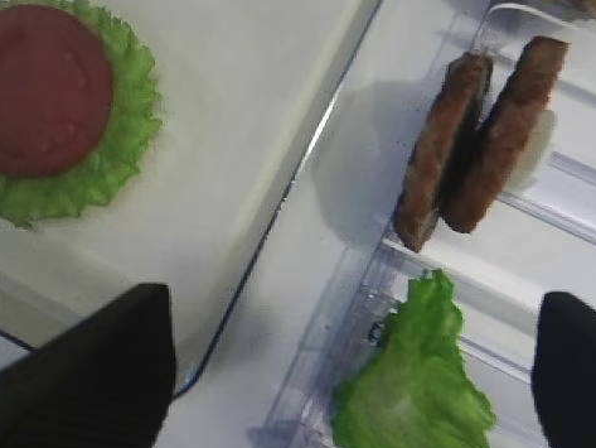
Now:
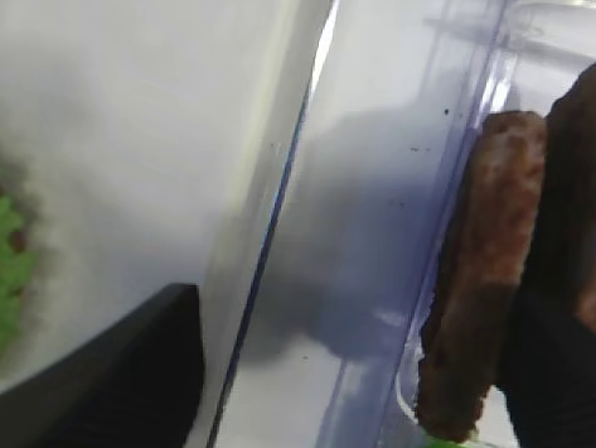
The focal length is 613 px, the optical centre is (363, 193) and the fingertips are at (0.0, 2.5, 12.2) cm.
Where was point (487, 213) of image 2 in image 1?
[450, 82]
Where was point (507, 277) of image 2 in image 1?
[455, 113]
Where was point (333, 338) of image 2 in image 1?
[342, 228]
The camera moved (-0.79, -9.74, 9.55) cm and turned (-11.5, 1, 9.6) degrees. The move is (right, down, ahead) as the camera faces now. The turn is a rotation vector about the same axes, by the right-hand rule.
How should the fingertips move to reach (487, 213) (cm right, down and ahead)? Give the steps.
Same point in image 1: (450, 82)
Lens distortion: small
With the camera's turn undone = (450, 82) rotated by (11.5, -1, -9.6) degrees = (413, -64)
Parallax in y = -64 - 213 = -277 px
Pixels from centre = -64 - 193 = -257 px
Depth = (focal length × move down - pixels from centre × move ahead) / parallax = (613 × (-9.74) - (-257) × 9.55) / (-277) = (-5970.62 - (-2454.35)) / (-277) = -3516.27 / (-277) = 12.7 cm
Right of the camera = (x - centre x) × depth / focal length = (487 - 363) × 12.7 / 613 = 2.6 cm
Down from the camera = (y - centre y) × depth / focal length = (213 - 193) × 12.7 / 613 = 0.4 cm
Offset = (right, down, depth) - fingertips = (2.6, 0.4, 12.7) - (0.0, 2.5, 12.2) = (2.6, -2.1, 0.5) cm
Would closing now pinch that exact spot? no
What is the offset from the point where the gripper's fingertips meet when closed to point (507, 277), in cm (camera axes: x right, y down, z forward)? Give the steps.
Same point in image 1: (455, 113)
Lens distortion: small
With the camera's turn undone = (455, 113) rotated by (11.5, -1, -9.6) degrees = (423, -31)
Parallax in y = -31 - 277 = -308 px
Pixels from centre = -31 - 193 = -224 px
Depth = (focal length × move down - pixels from centre × move ahead) / parallax = (613 × (-9.74) - (-224) × 9.55) / (-308) = (-5970.62 - (-2139.2)) / (-308) = -3831.42 / (-308) = 12.4 cm
Right of the camera = (x - centre x) × depth / focal length = (507 - 363) × 12.4 / 613 = 2.9 cm
Down from the camera = (y - centre y) × depth / focal length = (277 - 193) × 12.4 / 613 = 1.7 cm
Offset = (right, down, depth) - fingertips = (2.9, 1.7, 12.4) - (0.0, 2.5, 12.2) = (2.9, -0.8, 0.2) cm
Would closing now pinch that exact spot? maybe
